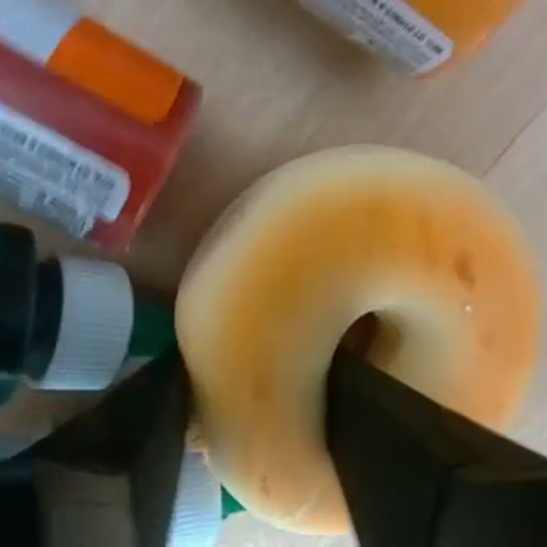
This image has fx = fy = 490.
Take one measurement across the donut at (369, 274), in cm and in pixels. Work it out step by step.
True size ≈ 7.5 cm
Opposite edges: (194, 428), (512, 217)
Apparent size = √((512 − 194)² + (428 − 217)²) = 382 px
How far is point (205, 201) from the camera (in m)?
0.117
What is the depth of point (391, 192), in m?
0.086
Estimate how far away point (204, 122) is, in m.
0.112
